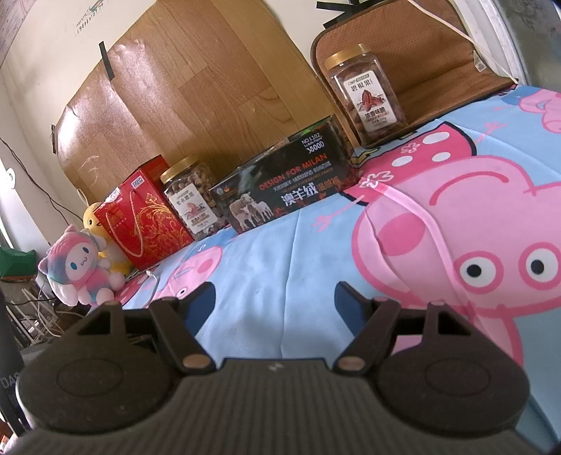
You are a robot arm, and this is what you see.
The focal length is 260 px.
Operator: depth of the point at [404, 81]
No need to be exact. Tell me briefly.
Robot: About 16 inches from the camera.
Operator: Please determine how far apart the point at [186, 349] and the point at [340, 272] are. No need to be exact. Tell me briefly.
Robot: ~6 inches
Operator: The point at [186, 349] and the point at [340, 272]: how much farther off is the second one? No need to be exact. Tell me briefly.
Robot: Close to 5 inches.
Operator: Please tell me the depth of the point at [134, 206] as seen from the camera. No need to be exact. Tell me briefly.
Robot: It's 20 inches away.
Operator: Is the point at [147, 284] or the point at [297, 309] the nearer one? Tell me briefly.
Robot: The point at [297, 309] sits closer.
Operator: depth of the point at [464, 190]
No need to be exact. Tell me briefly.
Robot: Approximately 7 inches.
